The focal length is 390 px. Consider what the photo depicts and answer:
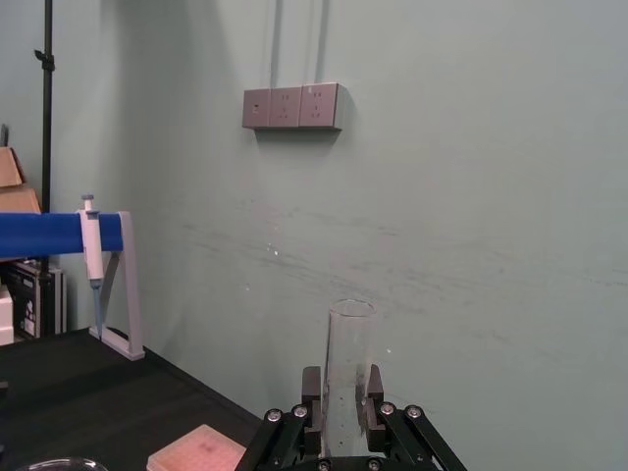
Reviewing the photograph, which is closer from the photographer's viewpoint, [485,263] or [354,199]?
[485,263]

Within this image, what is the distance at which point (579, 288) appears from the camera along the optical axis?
0.581m

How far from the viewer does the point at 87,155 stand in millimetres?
1463

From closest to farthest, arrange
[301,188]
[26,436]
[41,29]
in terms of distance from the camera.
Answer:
[26,436] → [301,188] → [41,29]

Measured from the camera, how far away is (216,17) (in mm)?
1001

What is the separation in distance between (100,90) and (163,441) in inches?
51.66

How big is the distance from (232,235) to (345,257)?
1.156 feet

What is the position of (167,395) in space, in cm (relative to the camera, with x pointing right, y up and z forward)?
(-24.7, -25.3, 63.0)

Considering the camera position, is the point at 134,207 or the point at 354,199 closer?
the point at 354,199

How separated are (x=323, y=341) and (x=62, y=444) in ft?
1.672

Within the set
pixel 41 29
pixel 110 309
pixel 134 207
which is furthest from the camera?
pixel 41 29

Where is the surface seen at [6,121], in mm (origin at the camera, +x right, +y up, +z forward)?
(-1588, 615, 1953)

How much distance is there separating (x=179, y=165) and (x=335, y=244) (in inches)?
23.06

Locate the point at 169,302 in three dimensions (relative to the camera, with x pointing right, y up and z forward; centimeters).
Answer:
(-46.8, -19.2, 121.3)

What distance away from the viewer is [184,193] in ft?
3.702

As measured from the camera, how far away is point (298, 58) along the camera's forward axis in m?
0.856

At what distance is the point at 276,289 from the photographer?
0.944 meters

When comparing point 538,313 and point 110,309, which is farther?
point 110,309

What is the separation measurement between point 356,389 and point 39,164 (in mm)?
2096

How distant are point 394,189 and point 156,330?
94.1cm

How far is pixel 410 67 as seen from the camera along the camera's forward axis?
0.712 m

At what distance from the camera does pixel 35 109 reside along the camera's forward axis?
5.715 feet

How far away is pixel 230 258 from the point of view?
103.2 cm
